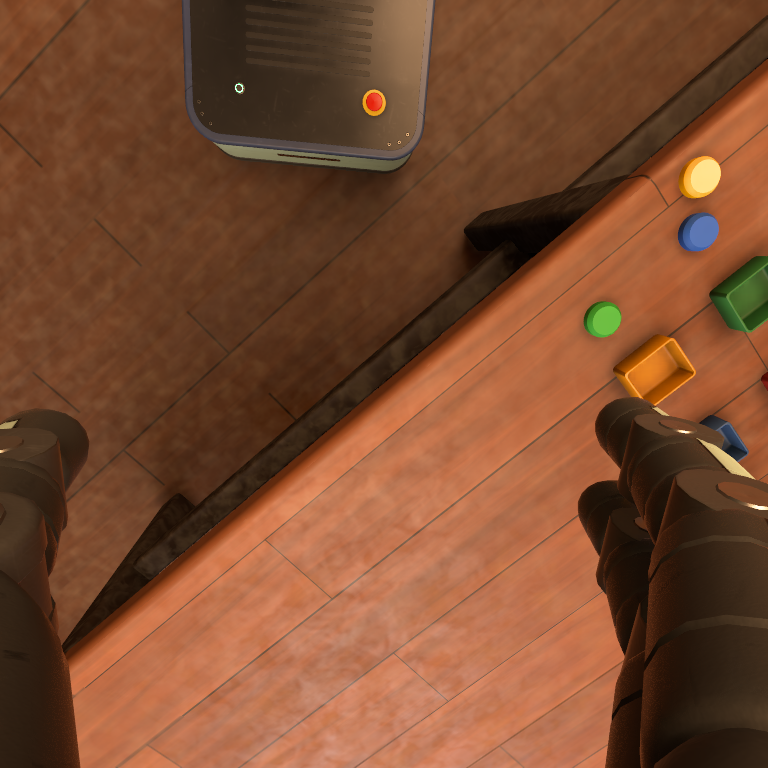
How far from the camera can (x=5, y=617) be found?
2.57 inches

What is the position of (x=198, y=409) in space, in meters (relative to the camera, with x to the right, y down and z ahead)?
(-0.546, 0.075, 1.381)

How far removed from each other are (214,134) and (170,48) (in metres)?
0.382

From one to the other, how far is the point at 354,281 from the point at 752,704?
131.0 cm

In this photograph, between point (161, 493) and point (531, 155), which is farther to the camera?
point (161, 493)

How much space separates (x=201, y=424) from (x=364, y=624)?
3.026 feet

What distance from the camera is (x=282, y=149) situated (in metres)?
0.978

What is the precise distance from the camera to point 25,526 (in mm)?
81

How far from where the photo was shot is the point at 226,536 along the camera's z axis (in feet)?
1.997

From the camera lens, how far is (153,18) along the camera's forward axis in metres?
1.108

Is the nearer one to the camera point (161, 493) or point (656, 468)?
point (656, 468)

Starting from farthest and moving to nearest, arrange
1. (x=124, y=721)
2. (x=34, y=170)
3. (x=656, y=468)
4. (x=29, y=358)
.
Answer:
(x=29, y=358) → (x=34, y=170) → (x=124, y=721) → (x=656, y=468)

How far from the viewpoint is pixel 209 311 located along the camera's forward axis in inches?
51.38

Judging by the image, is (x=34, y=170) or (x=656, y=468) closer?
(x=656, y=468)

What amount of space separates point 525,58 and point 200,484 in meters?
1.485

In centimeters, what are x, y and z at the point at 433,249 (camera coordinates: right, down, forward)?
(13.7, -37.3, 130.1)

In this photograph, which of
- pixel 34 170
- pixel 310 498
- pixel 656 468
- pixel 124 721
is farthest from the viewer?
pixel 34 170

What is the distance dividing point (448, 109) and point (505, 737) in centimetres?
134.7

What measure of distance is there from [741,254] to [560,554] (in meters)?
0.438

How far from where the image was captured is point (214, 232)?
1249mm

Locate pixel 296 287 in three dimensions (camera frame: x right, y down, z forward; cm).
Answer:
(-24.3, -26.8, 130.4)

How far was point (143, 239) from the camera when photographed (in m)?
1.241

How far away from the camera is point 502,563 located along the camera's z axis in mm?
649
